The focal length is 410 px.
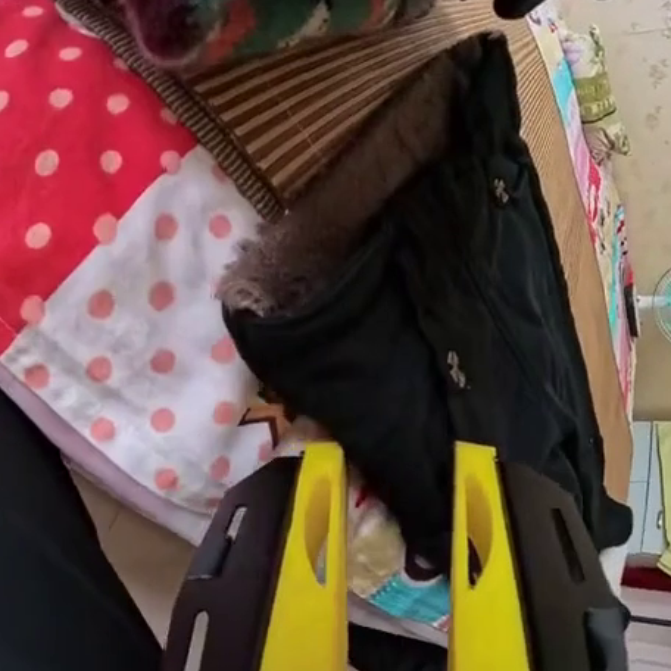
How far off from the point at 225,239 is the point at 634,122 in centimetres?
208.4

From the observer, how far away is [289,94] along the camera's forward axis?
8.85 inches

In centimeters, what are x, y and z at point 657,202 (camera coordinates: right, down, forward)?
(148.7, -76.1, 162.6)

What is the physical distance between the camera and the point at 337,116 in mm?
253

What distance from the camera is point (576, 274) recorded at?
819mm

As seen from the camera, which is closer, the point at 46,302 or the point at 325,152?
the point at 46,302

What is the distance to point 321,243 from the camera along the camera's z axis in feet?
0.711

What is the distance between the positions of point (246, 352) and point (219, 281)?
0.107 ft

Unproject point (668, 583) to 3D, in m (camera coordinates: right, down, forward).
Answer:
(2.225, 1.527, 1.810)

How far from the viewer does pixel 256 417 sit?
0.634ft

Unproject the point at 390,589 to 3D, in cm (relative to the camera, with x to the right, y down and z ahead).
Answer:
(3.7, 18.7, 26.8)

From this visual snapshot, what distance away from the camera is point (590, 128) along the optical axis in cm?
136.4

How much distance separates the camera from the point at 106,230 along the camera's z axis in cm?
15.2

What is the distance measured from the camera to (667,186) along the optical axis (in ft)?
5.088

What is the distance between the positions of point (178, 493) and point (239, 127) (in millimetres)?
174

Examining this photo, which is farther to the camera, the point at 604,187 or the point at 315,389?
the point at 604,187

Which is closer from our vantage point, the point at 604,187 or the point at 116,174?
the point at 116,174

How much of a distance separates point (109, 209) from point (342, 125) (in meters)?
0.158

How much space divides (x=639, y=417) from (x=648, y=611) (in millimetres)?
1444

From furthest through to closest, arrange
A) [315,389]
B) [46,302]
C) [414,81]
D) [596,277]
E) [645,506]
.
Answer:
[645,506]
[596,277]
[414,81]
[315,389]
[46,302]

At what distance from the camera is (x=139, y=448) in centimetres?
16.5

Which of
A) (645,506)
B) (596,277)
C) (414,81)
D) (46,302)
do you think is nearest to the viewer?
(46,302)

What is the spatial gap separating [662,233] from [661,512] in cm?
172.9
